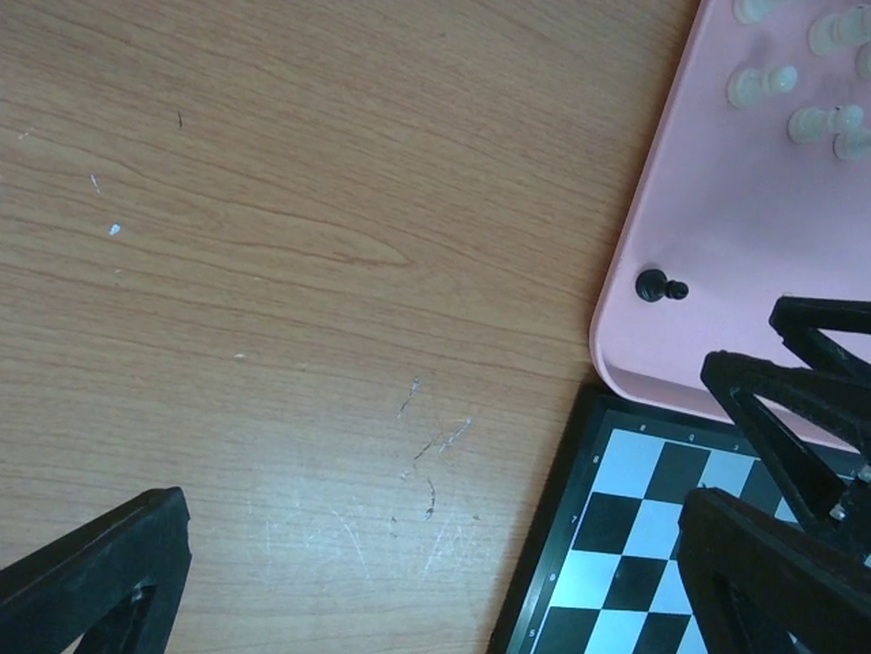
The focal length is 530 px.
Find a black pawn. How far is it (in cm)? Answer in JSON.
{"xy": [655, 286], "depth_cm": 24.6}
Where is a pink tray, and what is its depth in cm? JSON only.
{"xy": [751, 217], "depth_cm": 26.3}
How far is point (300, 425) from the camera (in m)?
0.222
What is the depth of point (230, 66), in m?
0.186
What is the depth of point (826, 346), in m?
0.210
